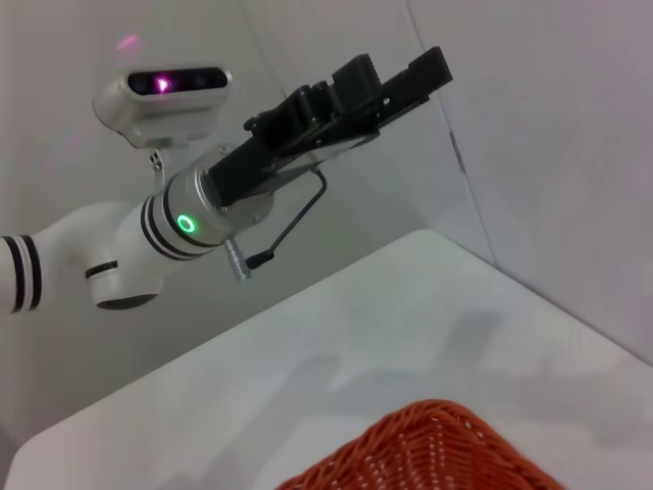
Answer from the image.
Question: Quick one: depth of the surface at (207,283)? Reply in plain English.
Answer: Depth: 102.8cm.

Question: The surface at (122,332) vs the surface at (410,296): how much deeper into the scene is the first? Reply in plain English.
Answer: I'd say 34.0cm.

Question: what's the gap in depth from the surface at (524,375) to the surface at (202,390)
Reply in plain English.
Answer: Estimated 16.5cm.

Question: The surface at (120,38) is how far from the camera? Reply in plain English.
Answer: It's roughly 83.8cm from the lens.

Question: Say the depth of the surface at (201,426). Reply in plain English.
Answer: 62.4cm from the camera.

